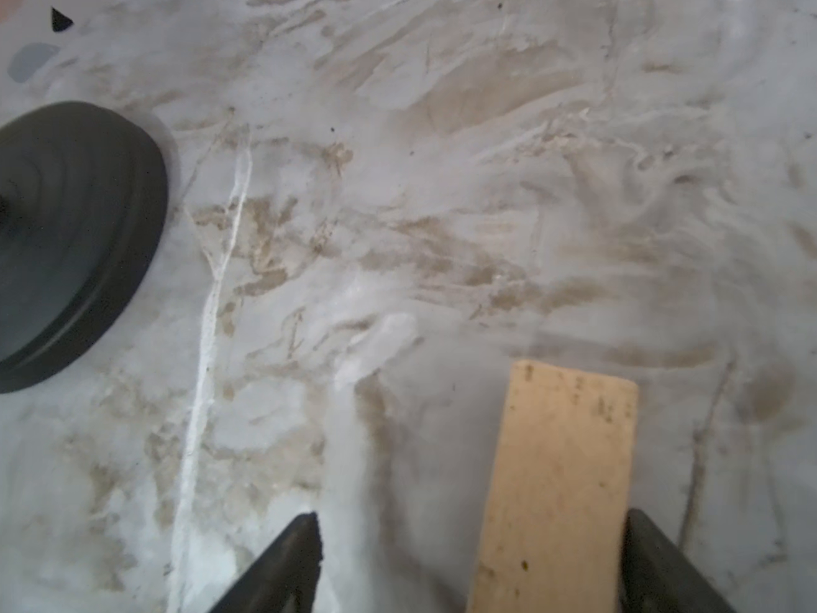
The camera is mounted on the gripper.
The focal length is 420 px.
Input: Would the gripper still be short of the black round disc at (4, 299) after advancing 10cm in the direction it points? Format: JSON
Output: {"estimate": false}
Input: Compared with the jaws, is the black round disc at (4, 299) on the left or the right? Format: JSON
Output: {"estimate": "left"}
